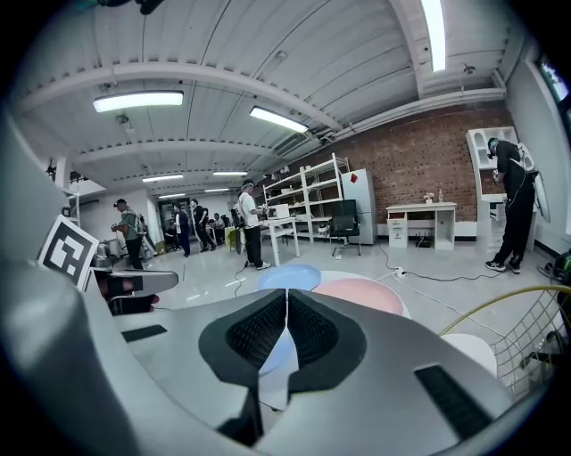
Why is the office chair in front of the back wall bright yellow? It is not yellow; the chair is black.
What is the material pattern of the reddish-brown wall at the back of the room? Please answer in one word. Brick
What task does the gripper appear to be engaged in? The gripper appears to be positioned to handle the plates in front of it.
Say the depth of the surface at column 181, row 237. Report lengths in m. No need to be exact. 3.4 meters.
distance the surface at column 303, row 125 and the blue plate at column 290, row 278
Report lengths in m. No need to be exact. 2.7 meters.
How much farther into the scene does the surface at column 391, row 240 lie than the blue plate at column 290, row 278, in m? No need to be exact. 1.6 meters.
